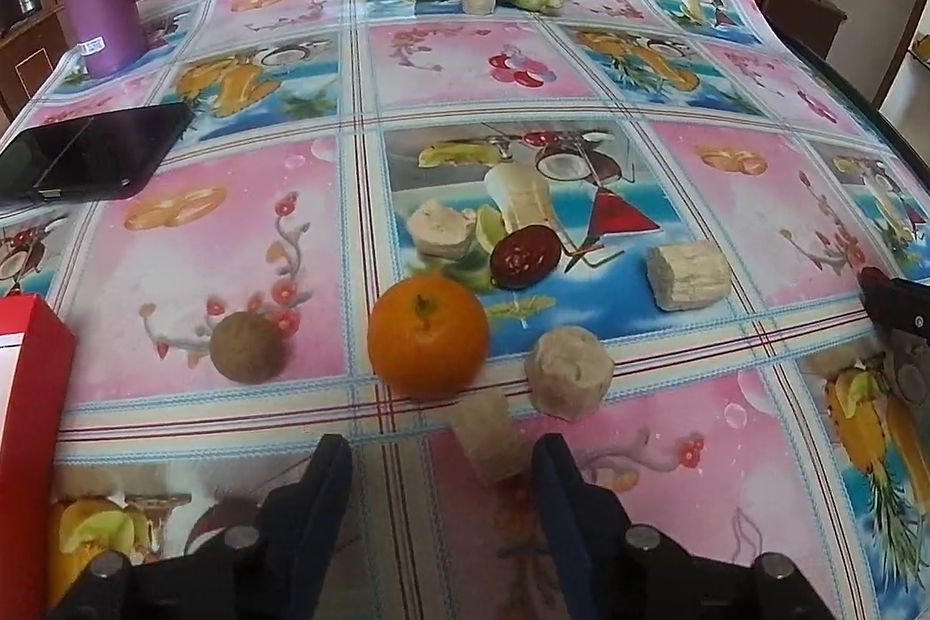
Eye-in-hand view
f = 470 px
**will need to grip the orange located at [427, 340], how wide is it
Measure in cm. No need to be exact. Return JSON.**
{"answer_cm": 3}

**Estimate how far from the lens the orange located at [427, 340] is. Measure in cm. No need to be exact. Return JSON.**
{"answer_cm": 12}

